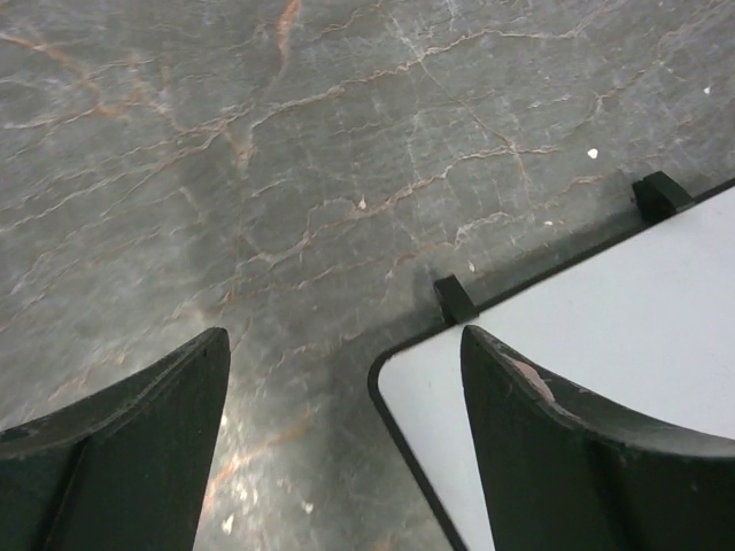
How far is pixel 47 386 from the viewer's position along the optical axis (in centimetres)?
26.1

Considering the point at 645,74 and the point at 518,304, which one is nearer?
the point at 518,304

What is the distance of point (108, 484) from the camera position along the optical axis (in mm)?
79

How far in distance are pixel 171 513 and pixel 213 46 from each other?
0.808ft

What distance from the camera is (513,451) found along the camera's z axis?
10.4 cm

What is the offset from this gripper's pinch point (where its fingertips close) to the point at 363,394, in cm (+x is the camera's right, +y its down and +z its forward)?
(0.5, 5.3, 15.3)

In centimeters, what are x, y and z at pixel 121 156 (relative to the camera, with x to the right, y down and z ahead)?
(-13.3, -6.4, 26.2)

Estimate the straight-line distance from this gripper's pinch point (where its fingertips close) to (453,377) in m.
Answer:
0.13

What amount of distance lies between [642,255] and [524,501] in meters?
0.25

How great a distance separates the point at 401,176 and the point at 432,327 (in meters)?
0.09

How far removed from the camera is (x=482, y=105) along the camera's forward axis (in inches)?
12.11

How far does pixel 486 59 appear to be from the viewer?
306mm

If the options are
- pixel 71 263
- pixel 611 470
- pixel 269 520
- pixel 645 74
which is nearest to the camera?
pixel 611 470

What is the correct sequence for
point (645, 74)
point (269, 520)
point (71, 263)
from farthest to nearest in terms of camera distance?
point (645, 74) → point (269, 520) → point (71, 263)

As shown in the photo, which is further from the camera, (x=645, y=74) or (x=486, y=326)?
(x=645, y=74)

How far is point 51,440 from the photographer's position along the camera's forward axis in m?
0.07

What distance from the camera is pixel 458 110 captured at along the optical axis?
30.4 centimetres

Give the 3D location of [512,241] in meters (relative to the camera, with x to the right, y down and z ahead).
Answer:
(0.092, -0.021, 0.318)

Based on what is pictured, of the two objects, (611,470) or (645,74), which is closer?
(611,470)

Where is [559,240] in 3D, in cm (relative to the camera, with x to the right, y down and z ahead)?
(12.4, -2.3, 32.6)

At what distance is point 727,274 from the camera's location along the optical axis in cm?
29.2

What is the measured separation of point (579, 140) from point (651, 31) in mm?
89

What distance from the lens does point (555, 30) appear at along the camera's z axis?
12.41 inches

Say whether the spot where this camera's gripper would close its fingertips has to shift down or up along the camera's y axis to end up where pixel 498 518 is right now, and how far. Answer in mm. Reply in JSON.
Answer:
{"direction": "down", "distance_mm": 38}

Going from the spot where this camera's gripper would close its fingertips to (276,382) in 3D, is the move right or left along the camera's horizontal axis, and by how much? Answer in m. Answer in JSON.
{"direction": "left", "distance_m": 0.046}

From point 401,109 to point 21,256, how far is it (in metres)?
0.23

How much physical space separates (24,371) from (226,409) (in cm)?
10.9
